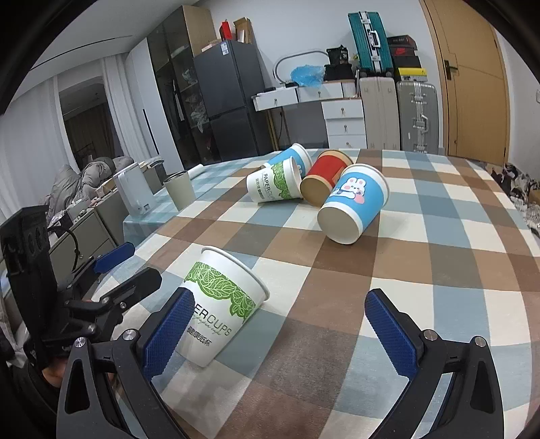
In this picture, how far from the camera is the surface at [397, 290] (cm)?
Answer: Approx. 17.3 centimeters
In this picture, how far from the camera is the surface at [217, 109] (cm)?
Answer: Approx. 202.7 centimeters
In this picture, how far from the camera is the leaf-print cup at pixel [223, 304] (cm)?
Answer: Approx. 14.8 centimeters
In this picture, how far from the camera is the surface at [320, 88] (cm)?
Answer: Approx. 147.2 centimeters
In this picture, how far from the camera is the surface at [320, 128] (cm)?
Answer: Approx. 212.5 centimeters
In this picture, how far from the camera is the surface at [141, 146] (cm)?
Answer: Approx. 311.8 centimeters
